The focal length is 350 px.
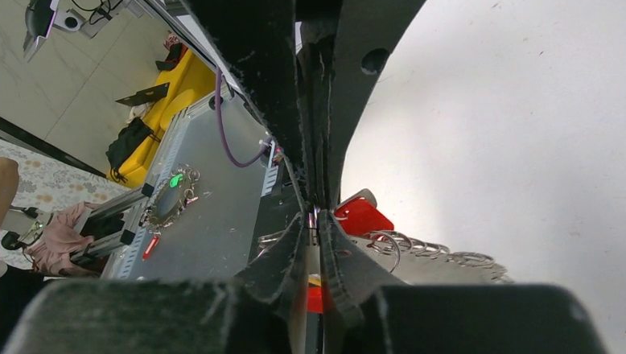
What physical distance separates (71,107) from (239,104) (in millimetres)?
2281

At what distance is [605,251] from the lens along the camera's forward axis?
26.4 cm

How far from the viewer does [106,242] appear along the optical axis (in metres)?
0.776

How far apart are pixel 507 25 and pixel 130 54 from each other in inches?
125.68

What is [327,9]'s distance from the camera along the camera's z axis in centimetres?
7.8

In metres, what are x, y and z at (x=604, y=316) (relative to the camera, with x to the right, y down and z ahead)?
(0.209, 0.100, 0.244)

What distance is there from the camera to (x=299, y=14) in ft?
0.278

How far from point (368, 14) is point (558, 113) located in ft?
1.181

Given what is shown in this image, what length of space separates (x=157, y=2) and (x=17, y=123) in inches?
84.23

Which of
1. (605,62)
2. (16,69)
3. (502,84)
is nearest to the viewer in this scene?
(605,62)

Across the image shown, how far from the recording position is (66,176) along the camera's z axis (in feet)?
7.463

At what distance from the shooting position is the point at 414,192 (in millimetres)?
398

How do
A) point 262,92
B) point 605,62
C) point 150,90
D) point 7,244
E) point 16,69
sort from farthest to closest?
point 150,90 → point 16,69 → point 7,244 → point 605,62 → point 262,92

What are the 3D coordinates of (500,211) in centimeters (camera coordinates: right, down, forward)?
(18.0, 3.3, 32.8)

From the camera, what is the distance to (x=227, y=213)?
0.597 metres

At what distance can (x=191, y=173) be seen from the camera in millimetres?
752

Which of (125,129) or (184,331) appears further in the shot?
(125,129)

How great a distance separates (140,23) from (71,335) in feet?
12.110

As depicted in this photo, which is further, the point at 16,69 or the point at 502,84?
the point at 16,69

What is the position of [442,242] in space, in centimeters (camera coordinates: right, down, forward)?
(13.0, 6.6, 34.7)

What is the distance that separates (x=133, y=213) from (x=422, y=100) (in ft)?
2.294

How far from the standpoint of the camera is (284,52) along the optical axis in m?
0.081

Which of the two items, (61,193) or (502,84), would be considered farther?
(61,193)
